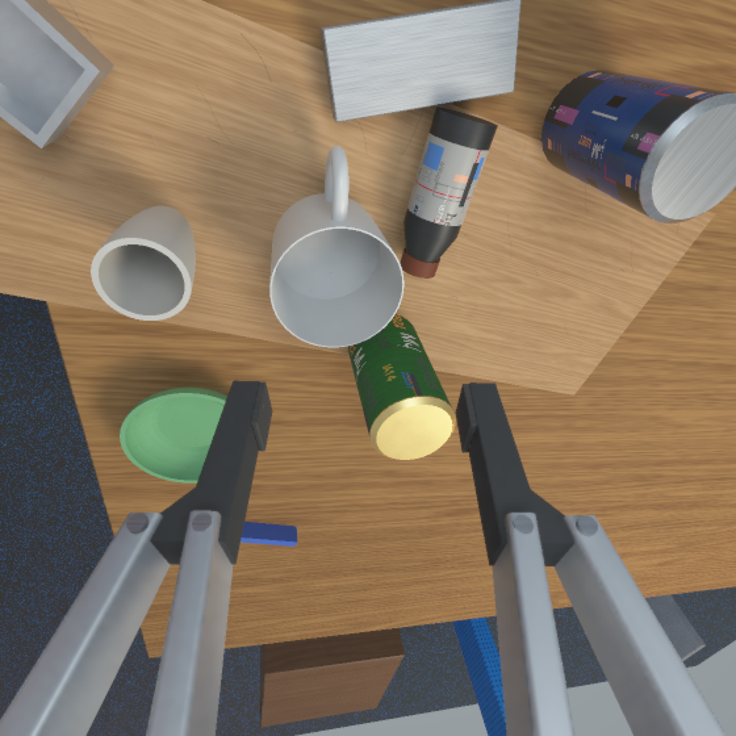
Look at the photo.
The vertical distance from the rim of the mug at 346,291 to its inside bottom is 7 cm.
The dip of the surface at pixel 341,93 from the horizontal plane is 1 degree.
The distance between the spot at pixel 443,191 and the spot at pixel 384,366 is 13 cm.
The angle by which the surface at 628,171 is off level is 90 degrees.
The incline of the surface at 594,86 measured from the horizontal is 90 degrees.
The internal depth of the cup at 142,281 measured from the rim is 7 cm.
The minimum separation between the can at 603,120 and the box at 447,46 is 4 cm.
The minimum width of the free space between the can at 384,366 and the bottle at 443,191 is 5 cm.
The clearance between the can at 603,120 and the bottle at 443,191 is 5 cm.
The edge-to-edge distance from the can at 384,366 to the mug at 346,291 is 3 cm.
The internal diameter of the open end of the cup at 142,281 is 5 cm.
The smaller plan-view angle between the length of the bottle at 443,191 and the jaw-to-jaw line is 77 degrees.
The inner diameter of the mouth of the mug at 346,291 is 9 cm.
